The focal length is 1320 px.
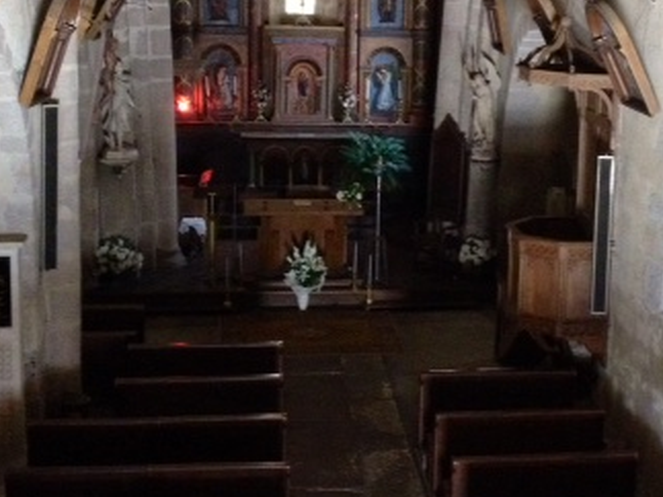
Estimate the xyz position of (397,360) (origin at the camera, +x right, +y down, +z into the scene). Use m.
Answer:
(0.63, 1.07, 12.80)

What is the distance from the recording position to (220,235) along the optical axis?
17.1m

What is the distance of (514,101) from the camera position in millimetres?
14231

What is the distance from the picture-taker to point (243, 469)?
8.12m

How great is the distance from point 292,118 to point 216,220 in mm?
2189

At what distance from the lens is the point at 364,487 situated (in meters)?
10.1

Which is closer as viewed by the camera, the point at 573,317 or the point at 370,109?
the point at 573,317

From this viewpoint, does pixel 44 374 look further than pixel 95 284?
No

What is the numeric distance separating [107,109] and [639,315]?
703 centimetres

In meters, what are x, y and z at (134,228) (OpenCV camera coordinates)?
(-2.26, -0.23, 15.44)

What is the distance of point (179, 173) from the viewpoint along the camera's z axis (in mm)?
17963

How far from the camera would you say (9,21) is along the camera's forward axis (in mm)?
9158

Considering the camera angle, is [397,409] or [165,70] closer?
[397,409]

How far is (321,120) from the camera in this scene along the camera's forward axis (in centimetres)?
1833

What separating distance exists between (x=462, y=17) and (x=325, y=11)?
8.10 ft

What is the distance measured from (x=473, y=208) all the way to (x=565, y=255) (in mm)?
4644

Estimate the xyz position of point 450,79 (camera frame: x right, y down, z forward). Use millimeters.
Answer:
(1570, -2235, 17325)

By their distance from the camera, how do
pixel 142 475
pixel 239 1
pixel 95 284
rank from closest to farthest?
1. pixel 142 475
2. pixel 95 284
3. pixel 239 1

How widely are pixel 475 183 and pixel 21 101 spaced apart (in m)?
7.13

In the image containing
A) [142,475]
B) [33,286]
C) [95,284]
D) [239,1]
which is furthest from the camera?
[239,1]

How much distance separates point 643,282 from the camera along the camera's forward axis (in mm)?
9623

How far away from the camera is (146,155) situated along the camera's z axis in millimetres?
15446

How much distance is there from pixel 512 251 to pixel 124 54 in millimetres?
5933
